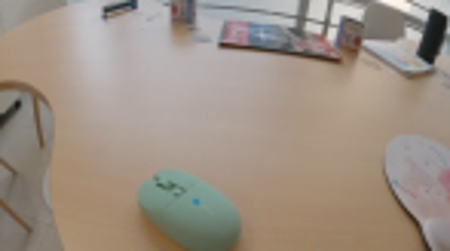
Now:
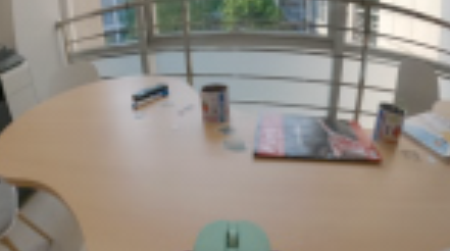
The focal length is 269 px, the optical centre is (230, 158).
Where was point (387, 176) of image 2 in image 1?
[347, 73]
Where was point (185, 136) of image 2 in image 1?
[152, 33]
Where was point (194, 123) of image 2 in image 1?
[162, 25]
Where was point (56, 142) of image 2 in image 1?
[27, 51]
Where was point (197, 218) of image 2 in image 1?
[164, 86]
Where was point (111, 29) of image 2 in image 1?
out of view
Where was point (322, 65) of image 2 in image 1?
[289, 0]
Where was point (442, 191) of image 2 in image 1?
[403, 94]
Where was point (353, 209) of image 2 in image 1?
[315, 88]
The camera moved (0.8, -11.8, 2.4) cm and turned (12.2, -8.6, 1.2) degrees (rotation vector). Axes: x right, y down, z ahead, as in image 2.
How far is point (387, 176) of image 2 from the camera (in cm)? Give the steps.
In image 1: (347, 73)
Lens distortion: too large to triangulate
Estimated depth ≈ 47.9 cm
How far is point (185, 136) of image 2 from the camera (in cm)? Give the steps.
In image 1: (152, 33)
Lens distortion: too large to triangulate
Estimated depth ≈ 64.6 cm
